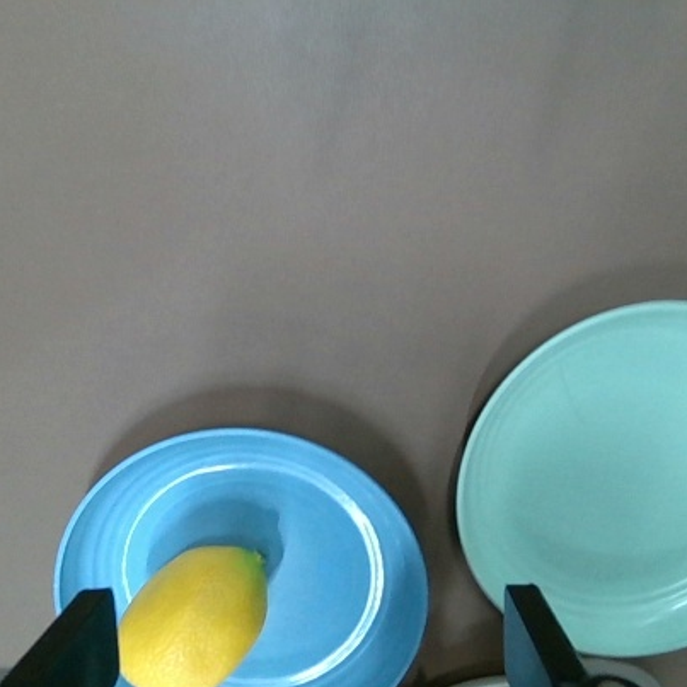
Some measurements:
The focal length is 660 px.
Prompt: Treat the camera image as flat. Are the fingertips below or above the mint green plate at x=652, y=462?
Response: below

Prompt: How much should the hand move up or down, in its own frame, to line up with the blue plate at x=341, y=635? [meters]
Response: down: 0.123

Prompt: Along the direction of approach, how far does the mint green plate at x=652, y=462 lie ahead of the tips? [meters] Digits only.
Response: 0.189

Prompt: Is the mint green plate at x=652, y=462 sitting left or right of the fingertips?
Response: right

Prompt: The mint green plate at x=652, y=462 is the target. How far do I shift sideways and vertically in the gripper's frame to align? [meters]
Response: right: 0.173, down: 0.021

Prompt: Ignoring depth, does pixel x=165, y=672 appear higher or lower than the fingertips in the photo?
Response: lower

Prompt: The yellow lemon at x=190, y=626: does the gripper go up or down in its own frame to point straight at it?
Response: down

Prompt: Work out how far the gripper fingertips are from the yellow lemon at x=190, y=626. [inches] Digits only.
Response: 6.7

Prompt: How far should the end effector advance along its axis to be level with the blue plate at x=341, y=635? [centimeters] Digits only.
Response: 19.8

